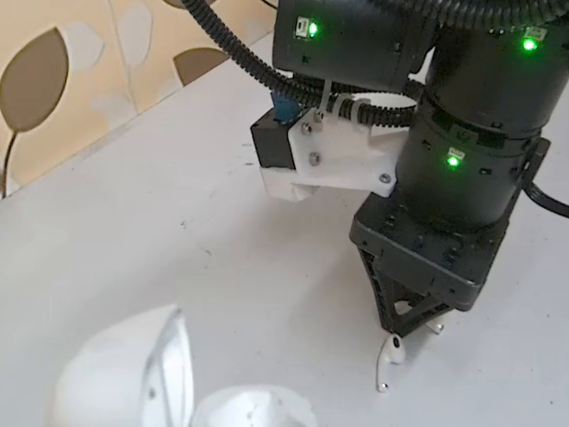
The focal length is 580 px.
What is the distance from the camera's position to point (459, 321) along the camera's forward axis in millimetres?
363

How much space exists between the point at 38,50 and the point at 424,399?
523 millimetres

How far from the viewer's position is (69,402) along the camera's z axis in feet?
0.256

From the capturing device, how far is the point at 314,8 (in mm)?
249

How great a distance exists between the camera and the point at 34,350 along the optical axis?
411mm

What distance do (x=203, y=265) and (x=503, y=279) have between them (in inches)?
8.45

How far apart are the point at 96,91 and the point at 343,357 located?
0.471m

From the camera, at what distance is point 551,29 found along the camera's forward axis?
236mm

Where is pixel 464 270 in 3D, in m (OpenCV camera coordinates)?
(0.088, 0.026, 0.294)

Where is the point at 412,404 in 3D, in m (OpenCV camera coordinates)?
(0.068, 0.096, 0.324)

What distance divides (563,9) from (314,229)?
0.870ft

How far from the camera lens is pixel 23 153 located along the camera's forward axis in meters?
0.631

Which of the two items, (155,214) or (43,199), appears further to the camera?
(43,199)

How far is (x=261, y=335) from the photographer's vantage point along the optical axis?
38.1 cm

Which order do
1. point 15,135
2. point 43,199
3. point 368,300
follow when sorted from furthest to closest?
point 15,135, point 43,199, point 368,300

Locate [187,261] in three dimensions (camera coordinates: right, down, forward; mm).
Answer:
(-78, 35, 457)

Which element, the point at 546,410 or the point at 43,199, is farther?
the point at 43,199

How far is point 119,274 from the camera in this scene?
0.461 meters

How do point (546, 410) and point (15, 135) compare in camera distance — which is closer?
point (546, 410)

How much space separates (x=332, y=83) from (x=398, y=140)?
4.9 cm

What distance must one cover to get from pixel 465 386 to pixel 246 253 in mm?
189

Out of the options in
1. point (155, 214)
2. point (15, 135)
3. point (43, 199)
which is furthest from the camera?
point (15, 135)

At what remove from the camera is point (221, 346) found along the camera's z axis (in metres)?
0.380
